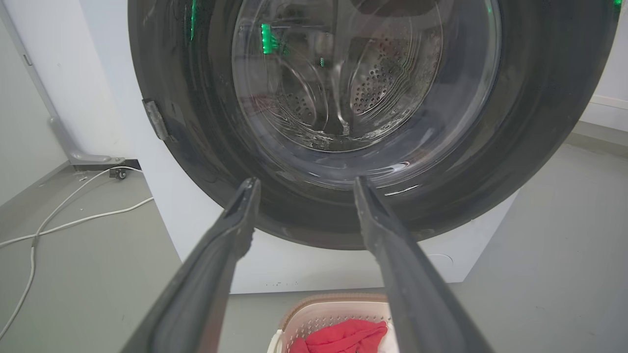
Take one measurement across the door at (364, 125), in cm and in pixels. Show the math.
True size ≈ 48.8 cm
Opposite edges: (155, 125), (575, 125)
Apparent size = 575 - 155 = 420 px
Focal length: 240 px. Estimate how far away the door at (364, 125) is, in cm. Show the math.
Distance = focal length · true size / apparent size = 240 · 48.8 / 420 = 27.9 cm
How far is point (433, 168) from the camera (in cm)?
35.3
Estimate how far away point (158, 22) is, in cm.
22.9
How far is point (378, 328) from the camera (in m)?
0.39
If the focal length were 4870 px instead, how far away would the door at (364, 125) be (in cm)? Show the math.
Distance = focal length · true size / apparent size = 4870 · 48.8 / 420 = 565.8 cm
